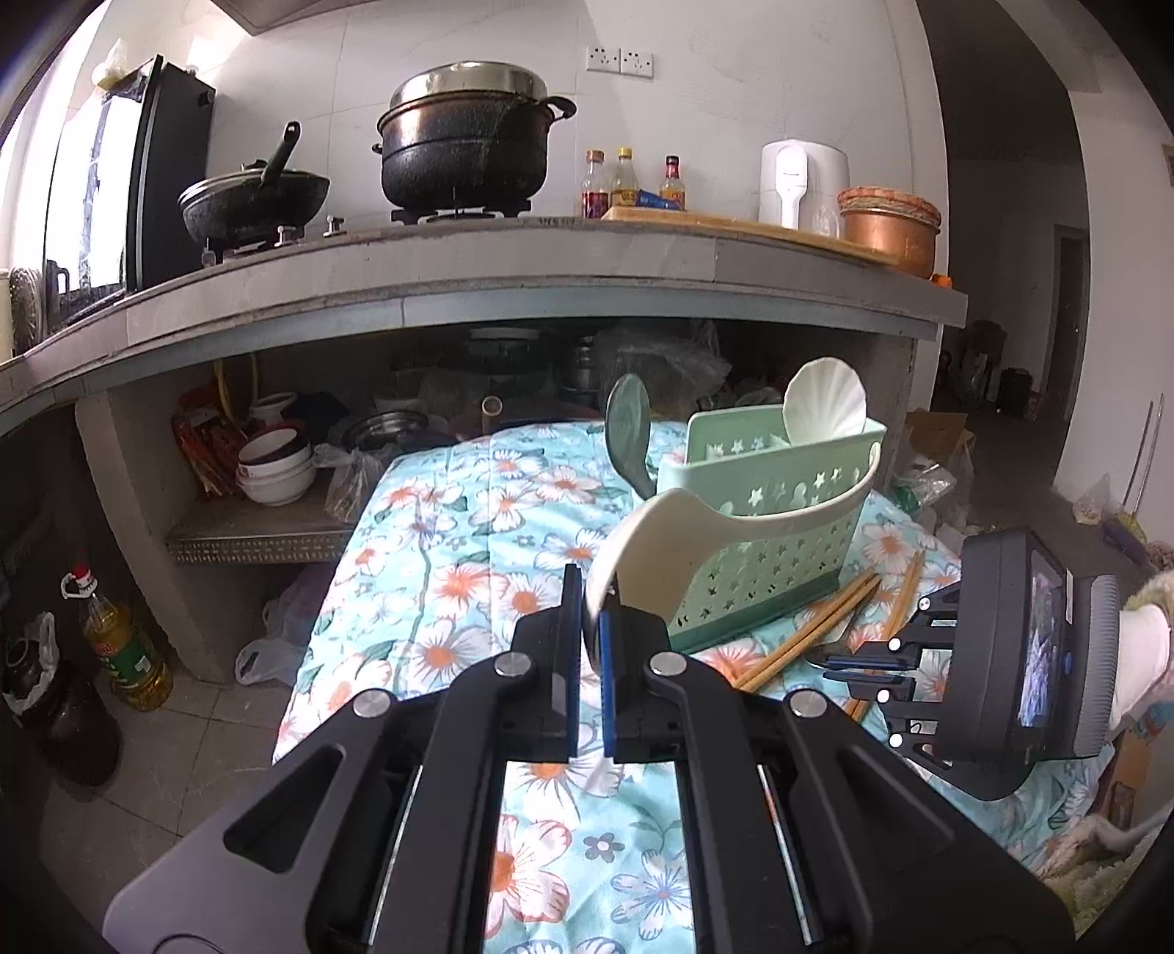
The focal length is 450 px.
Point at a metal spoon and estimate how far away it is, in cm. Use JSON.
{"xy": [629, 412], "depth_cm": 24.1}
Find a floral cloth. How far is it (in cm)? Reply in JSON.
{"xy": [467, 534], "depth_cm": 38.3}
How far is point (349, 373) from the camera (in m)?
1.000
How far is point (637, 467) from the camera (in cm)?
25.9
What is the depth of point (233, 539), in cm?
58.6
